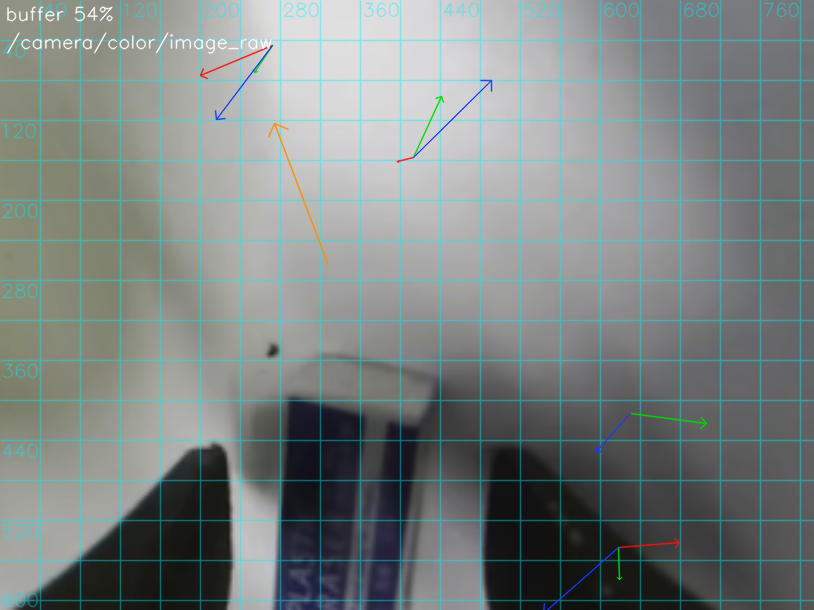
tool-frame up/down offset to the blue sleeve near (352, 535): 0.007 m down.
